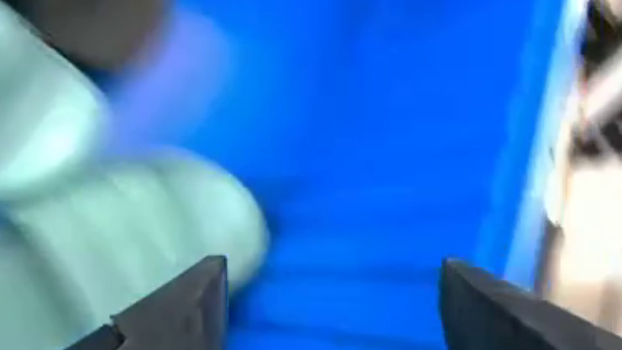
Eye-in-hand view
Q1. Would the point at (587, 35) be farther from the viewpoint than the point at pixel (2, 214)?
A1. yes

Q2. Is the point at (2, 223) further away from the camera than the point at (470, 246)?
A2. yes

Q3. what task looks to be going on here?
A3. Possibly reaching for the pale green item

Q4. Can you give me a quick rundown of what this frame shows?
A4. It's a very blurry close-up dominated by a bright blue surface, with a pale green rounded shape on the left and a dark, out-of-focus patch at the top left. Two dark gripper fingers poke in from the bottom edge. The right side shows a lighter, cluttered background past the edge of the blue area.

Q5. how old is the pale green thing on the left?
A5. Can't tell its age from a photo.

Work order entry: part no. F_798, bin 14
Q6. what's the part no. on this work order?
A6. F_798

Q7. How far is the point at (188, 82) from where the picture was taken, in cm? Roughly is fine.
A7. 36 centimetres.

